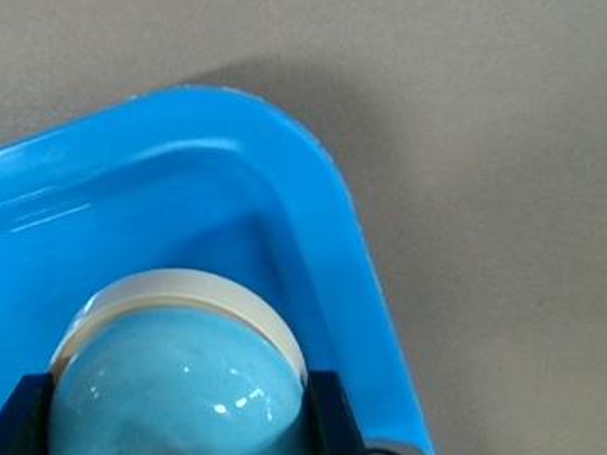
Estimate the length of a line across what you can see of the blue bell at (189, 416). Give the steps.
Physical size ~ 5.4 cm
Edge pixels: (49, 416), (305, 416)
Size in pixels = 305 - 49 = 256 px
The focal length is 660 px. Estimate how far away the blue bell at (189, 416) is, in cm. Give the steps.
Distance = focal length * physical size / size in pixels = 660 * 5.4 / 256 = 13.9 cm
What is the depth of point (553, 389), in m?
0.186
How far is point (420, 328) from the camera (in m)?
0.186
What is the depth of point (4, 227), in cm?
18.7
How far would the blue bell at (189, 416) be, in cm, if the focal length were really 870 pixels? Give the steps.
Distance = focal length * physical size / size in pixels = 870 * 5.4 / 256 = 18.4 cm
